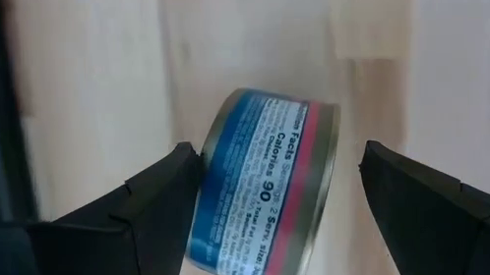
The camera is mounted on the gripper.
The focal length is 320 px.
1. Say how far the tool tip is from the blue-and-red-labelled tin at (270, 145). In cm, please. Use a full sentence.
From the fingertips, the distance to the blue-and-red-labelled tin comes to 1.2 cm.
